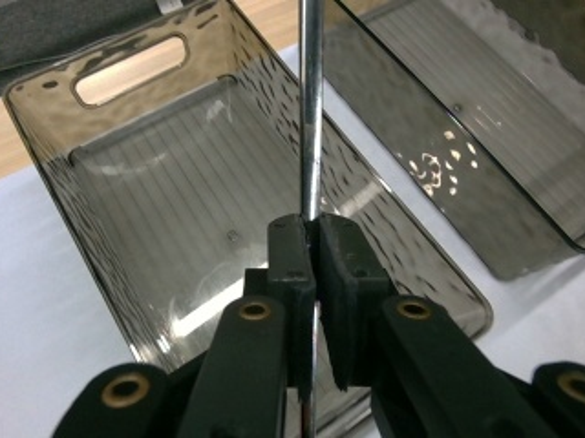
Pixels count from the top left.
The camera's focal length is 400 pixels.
**Give the depth of the bin near x=167, y=208 relative to the camera.
A. 11.2 inches B. 17.1 inches**
A. 11.2 inches

**Give the depth of the spot at pixel x=170, y=307 relative to the camera.
A. 5.3 inches B. 19.4 inches C. 10.1 inches**
C. 10.1 inches

**Give the depth of the spot at pixel x=130, y=210 relative to the camera.
A. 19.8 inches B. 11.1 inches C. 6.2 inches**
B. 11.1 inches

**Give the depth of the spot at pixel x=258, y=26 relative to the camera.
A. 14.7 inches B. 6.8 inches C. 10.0 inches**
A. 14.7 inches

**Give the depth of the spot at pixel x=525, y=145 relative to the camera.
A. 56.9 inches B. 21.0 inches C. 12.7 inches D. 34.6 inches**
C. 12.7 inches

**Give the depth of the spot at pixel x=4, y=276 relative to the camera.
A. 19.0 inches B. 10.2 inches**
B. 10.2 inches

**Which of the spot at pixel x=37, y=176 and the spot at pixel x=470, y=176 is at the front, depth-wise?
A. the spot at pixel x=37, y=176 B. the spot at pixel x=470, y=176**
B. the spot at pixel x=470, y=176

